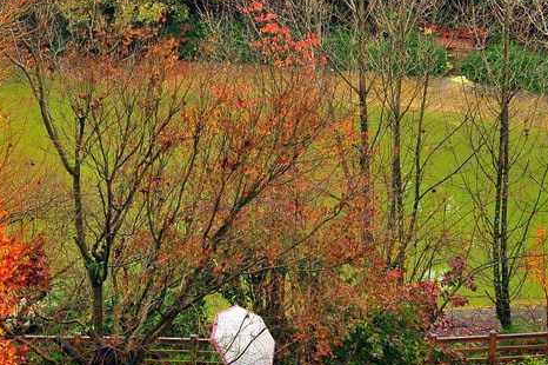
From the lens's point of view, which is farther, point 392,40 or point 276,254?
point 392,40

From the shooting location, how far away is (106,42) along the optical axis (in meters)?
13.0

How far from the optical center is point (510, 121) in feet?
87.6

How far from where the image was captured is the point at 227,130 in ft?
37.0

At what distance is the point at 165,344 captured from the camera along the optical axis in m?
14.1

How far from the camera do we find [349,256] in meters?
12.0

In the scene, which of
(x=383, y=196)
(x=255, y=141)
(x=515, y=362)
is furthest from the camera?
(x=383, y=196)

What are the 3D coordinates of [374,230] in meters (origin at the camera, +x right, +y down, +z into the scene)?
(1.74, 0.81, 14.34)

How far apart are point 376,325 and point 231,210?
2895 millimetres

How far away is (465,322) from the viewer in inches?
734

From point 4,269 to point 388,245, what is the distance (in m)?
7.47

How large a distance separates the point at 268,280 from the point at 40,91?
175 inches

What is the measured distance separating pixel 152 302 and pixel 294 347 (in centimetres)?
248

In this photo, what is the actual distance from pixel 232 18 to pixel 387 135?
19.5ft

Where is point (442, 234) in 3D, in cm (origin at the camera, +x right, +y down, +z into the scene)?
(314, 96, 1550)

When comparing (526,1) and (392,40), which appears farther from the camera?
(526,1)

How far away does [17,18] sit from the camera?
71.6ft

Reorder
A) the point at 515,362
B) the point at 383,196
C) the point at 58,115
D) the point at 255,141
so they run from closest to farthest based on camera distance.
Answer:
the point at 255,141, the point at 515,362, the point at 383,196, the point at 58,115

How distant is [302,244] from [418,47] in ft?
35.4

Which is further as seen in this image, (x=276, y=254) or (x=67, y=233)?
(x=67, y=233)

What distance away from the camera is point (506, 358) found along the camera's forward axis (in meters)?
14.9

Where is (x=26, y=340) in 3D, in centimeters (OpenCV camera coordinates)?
(-331, 211, 1065)

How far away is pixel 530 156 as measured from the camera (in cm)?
2349
